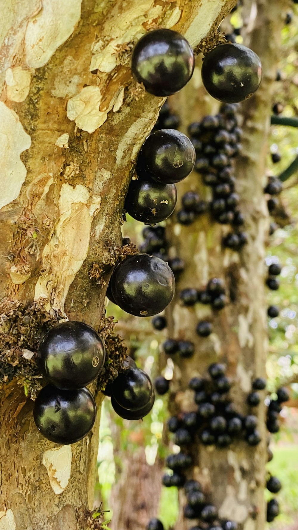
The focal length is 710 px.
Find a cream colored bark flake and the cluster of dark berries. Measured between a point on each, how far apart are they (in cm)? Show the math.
Cream colored bark flake: at (58, 467), depth ~ 27.7 cm
Cluster of dark berries: at (178, 66), depth ~ 25.2 cm
Offset across the image ~ 15.6 cm
Depth offset = 27.7 - 25.2 = 2.5 cm
Straight-line distance = sqrt(offset across the image**2 + depth offset**2) = sqrt(15.6**2 + 2.5**2) = 15.8 cm
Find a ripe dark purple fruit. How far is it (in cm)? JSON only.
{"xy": [71, 355], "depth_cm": 25.5}
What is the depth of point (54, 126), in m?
0.267
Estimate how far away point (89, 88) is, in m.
0.265
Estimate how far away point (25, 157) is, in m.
0.268
